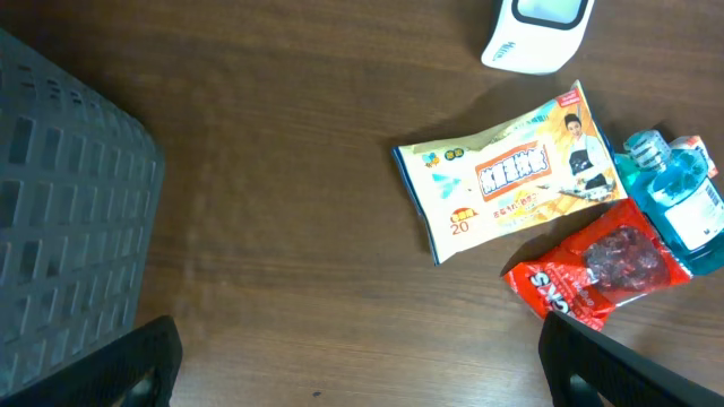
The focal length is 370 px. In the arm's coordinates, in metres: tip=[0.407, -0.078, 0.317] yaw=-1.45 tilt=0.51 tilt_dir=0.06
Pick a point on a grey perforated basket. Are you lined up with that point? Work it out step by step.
Grey perforated basket: pixel (82, 158)
Going straight down, the gripper lands at: (352, 249)
Gap right in the image ≈ -0.195 m
Gap up in the image ≈ 0.074 m
Image right, in the arm's axes = (cos(yaw), sin(yaw)) = (cos(-1.45), sin(-1.45)) = (0.121, -0.993)
Image up, in the arm's axes = (-sin(yaw), cos(yaw)) = (0.993, 0.121)
Move = gap right * image right + gap up * image up = -0.195 * (0.121, -0.993) + 0.074 * (0.993, 0.121) = (0.050, 0.203) m
New position = tip + move = (0.407, -0.078) + (0.050, 0.203) = (0.457, 0.125) m
Distance to move = sqrt(0.050^2 + 0.203^2) = 0.209 m
Lined up (within 0.02 m)? 0.209 >= 0.02, so no
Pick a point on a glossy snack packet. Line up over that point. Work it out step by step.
Glossy snack packet: pixel (612, 263)
Going straight down, the gripper lands at: (352, 249)
Gap right in the image ≈ 0.281 m
Gap up in the image ≈ -0.012 m
Image right, in the arm's axes = (cos(yaw), sin(yaw)) = (cos(-1.45), sin(-1.45)) = (0.121, -0.993)
Image up, in the arm's axes = (-sin(yaw), cos(yaw)) = (0.993, 0.121)
Move = gap right * image right + gap up * image up = 0.281 * (0.121, -0.993) + (-0.012) * (0.993, 0.121) = (0.022, -0.280) m
New position = tip + move = (0.407, -0.078) + (0.022, -0.280) = (0.429, -0.358) m
Distance to move = sqrt(0.022^2 + (-0.280)^2) = 0.281 m
Already lined up (within 0.02 m)? 0.281 >= 0.02, so no
